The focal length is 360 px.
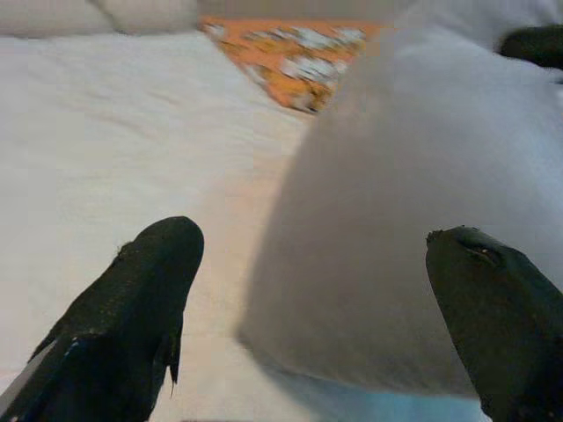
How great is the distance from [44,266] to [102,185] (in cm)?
13.5

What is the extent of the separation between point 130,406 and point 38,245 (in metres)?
0.359

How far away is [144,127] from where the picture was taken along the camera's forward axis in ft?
1.868

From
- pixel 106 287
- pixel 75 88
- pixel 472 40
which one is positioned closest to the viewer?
pixel 106 287

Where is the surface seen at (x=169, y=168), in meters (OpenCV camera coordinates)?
(-0.158, -0.060, 0.487)

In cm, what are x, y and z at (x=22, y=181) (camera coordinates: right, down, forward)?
(-31.6, -3.8, 42.9)

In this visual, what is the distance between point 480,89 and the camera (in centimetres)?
18.2

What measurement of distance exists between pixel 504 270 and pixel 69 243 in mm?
388

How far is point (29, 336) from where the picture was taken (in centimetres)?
28.1

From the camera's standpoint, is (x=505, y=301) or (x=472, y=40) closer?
(x=505, y=301)

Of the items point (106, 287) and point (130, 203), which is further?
point (130, 203)

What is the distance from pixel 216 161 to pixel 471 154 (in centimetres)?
40.3

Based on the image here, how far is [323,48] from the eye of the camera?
3.317 ft

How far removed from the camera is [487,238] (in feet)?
0.284

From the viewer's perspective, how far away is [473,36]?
0.229 metres

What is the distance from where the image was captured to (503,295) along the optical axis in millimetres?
71

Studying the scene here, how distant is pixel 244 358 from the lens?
0.288m

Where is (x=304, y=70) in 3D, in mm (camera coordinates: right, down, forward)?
(44, -331, 838)

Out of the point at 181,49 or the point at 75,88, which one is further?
the point at 181,49

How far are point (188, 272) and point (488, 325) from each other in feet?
0.231

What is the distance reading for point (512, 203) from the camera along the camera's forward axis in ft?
0.461

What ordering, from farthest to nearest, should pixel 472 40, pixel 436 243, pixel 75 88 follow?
1. pixel 75 88
2. pixel 472 40
3. pixel 436 243

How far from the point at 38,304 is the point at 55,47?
760 mm
